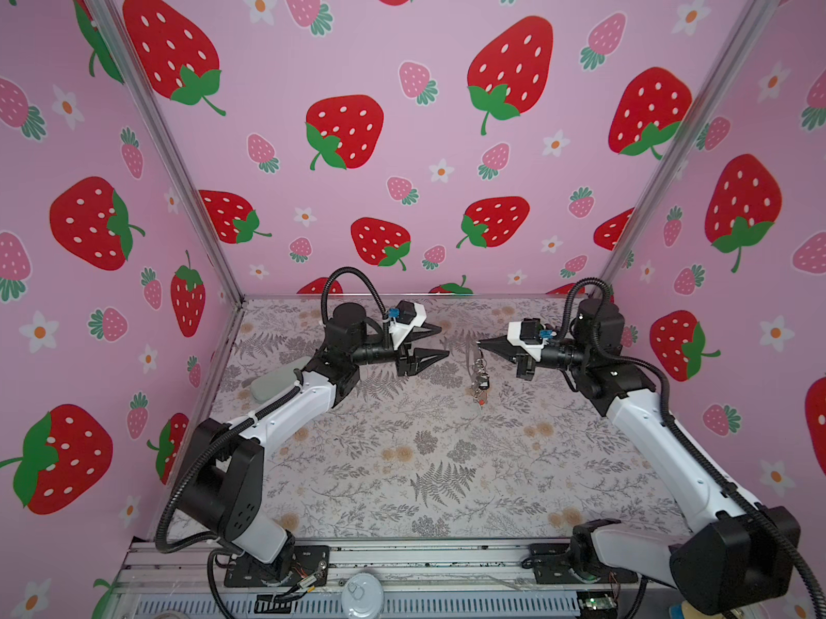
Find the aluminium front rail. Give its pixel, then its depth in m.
(407, 566), 0.772 m
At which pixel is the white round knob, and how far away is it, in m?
(362, 594), 0.677 m
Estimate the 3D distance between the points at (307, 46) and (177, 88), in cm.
30.1
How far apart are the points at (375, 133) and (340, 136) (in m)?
0.08
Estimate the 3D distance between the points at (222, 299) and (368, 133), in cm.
69.0
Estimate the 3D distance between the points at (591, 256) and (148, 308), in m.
1.22
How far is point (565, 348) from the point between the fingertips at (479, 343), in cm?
14.5
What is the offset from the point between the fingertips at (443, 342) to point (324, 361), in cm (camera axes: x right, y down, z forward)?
-21.8, 3.2, -7.7
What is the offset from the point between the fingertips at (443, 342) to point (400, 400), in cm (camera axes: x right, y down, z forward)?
-8.1, 16.2, 26.1
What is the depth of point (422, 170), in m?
0.96
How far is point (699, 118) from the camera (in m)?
0.82
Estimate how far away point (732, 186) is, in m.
0.77
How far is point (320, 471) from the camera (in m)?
0.89
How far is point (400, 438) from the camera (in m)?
0.94
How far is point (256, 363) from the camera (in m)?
1.07
